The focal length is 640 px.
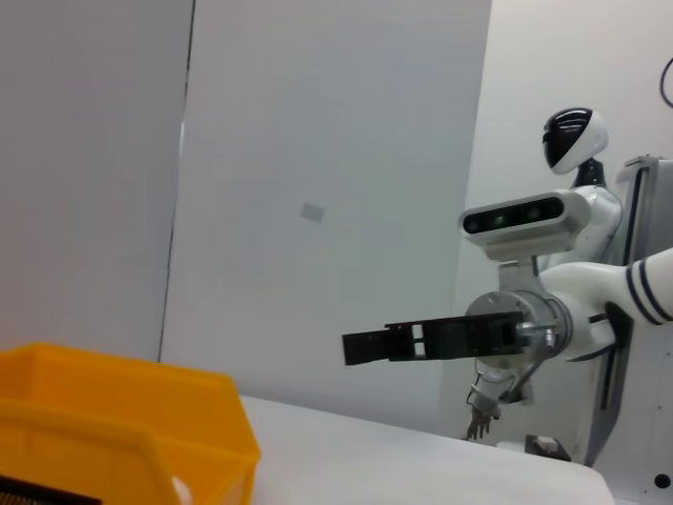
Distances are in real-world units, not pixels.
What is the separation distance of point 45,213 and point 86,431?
31.7 centimetres

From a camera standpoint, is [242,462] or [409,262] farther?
[409,262]

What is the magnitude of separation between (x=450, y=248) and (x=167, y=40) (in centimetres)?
46.4

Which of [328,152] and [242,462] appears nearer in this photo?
[242,462]

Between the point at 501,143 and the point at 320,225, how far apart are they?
1931mm

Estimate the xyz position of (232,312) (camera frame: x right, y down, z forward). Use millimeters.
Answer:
(-139, 83, 922)

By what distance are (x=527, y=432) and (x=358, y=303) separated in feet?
6.651

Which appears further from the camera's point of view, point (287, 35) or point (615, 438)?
point (615, 438)

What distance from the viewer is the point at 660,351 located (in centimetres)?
192.4

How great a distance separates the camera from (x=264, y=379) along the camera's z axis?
3.018ft

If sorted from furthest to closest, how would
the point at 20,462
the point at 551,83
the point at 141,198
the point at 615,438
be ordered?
the point at 551,83 > the point at 615,438 > the point at 141,198 > the point at 20,462

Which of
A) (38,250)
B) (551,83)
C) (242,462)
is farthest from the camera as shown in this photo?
(551,83)

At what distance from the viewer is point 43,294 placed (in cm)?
67.1

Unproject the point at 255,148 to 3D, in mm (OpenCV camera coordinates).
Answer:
(-105, -149, 897)

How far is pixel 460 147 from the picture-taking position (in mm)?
845

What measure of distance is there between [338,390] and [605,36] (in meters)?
2.204

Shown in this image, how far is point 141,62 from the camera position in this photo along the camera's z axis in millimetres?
797

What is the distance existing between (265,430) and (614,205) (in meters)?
1.461

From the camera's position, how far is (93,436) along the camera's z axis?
415 millimetres

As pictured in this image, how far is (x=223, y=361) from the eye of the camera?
93.0 centimetres

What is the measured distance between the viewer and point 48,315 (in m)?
0.684

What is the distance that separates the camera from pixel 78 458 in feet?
1.382

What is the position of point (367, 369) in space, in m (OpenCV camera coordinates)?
(0.052, 0.159, 0.889)
